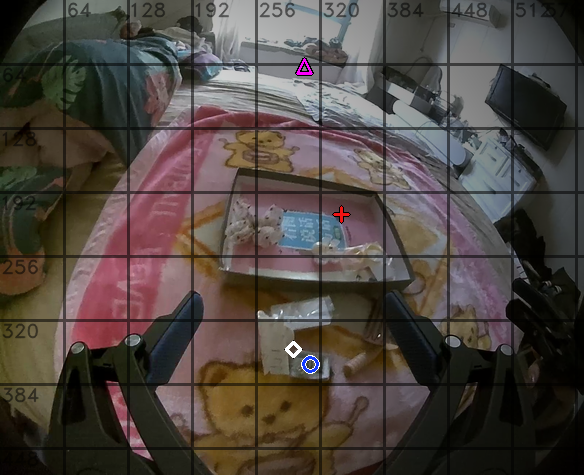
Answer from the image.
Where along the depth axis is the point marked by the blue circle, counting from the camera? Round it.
approximately 0.22 meters
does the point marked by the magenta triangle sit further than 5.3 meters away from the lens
no
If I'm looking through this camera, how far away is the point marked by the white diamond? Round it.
approximately 0.24 meters
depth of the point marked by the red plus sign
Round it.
approximately 0.44 meters
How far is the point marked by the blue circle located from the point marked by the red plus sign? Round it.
approximately 0.30 meters
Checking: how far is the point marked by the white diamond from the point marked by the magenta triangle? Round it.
approximately 2.93 meters
